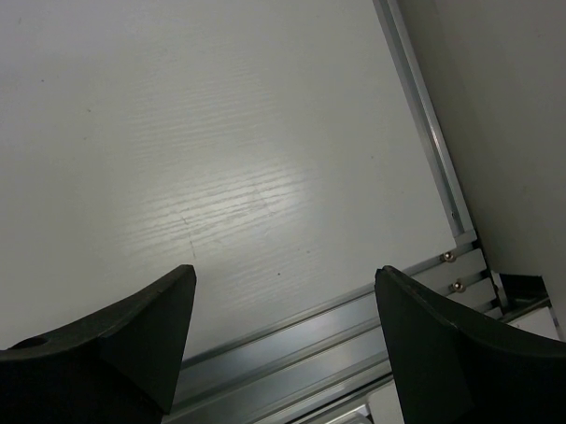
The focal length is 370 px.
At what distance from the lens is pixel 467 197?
361mm

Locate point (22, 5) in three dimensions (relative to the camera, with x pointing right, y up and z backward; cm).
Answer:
(-17.8, 14.2, -25.5)

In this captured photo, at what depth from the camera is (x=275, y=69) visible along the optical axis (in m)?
0.30

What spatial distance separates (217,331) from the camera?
26.3 centimetres

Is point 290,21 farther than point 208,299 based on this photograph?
Yes

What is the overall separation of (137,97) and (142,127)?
0.074ft

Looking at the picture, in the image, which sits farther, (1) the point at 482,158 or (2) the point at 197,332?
(1) the point at 482,158

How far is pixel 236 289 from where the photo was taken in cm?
27.0

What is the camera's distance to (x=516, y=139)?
0.31 meters

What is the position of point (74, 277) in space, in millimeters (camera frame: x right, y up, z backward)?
(-139, -44, -245)

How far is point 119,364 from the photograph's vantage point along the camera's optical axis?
8.2cm

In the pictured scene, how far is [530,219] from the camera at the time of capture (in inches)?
12.49

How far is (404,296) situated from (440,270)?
9.60 inches

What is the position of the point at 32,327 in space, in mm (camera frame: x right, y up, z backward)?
(-161, -74, -236)

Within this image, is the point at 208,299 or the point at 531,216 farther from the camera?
the point at 531,216

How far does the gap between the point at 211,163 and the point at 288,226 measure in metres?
0.07

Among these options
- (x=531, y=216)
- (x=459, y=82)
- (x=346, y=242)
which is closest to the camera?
(x=346, y=242)

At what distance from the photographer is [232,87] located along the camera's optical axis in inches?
11.26

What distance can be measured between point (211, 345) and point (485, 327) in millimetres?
216

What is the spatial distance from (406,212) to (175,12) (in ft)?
0.80

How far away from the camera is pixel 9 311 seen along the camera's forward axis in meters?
0.23

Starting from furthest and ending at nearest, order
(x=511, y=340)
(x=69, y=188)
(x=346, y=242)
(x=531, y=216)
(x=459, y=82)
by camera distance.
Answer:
(x=459, y=82) > (x=531, y=216) > (x=346, y=242) > (x=69, y=188) > (x=511, y=340)

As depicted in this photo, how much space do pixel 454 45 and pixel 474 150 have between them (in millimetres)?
100
